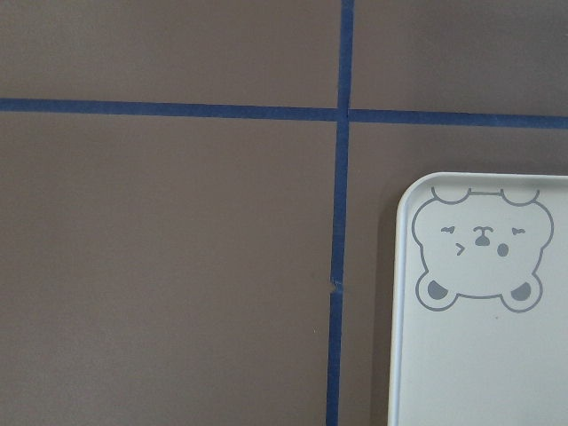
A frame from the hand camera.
Input: How far away from the viewer does the spot at pixel <354, 26> sit (centimetres)? Answer in a sentence.
Output: The z-distance from the camera to the spot at pixel <354, 26> is 32cm.
Input: Estimate, in the real 3D scene, the distance from the spot at pixel <319, 229> to the spot at pixel <333, 307>. Report lengths in centimetres. Answer in a sentence.
Output: The estimated distance from the spot at pixel <333, 307> to the spot at pixel <319, 229> is 6cm.
Input: What is the distance between the camera and the spot at pixel <333, 307> (centimetres)? Answer in a sentence.
Output: The distance between the lens and the spot at pixel <333, 307> is 33cm.
Input: The spot at pixel <205, 135> — depth (centimetres)? Answer in a sentence.
Output: From the viewpoint of this photo, the spot at pixel <205, 135> is 32cm away.
Input: How far away does the spot at pixel <178, 219> sit from the point where this was shot (centimetres)? Answer in a sentence.
Output: The spot at pixel <178, 219> is at a depth of 33cm.
Input: Looking at this photo, what's the depth of the spot at pixel <92, 143> (centimetres)? Answer in a sentence.
Output: Looking through the camera, the spot at pixel <92, 143> is about 32cm away.
Input: the depth at the spot at pixel <504, 98> (centimetres)? Answer in a sentence.
Output: The depth of the spot at pixel <504, 98> is 32cm.
Input: the depth at the spot at pixel <319, 229> (centimetres)? Answer in a sentence.
Output: From the viewpoint of this photo, the spot at pixel <319, 229> is 33cm away.
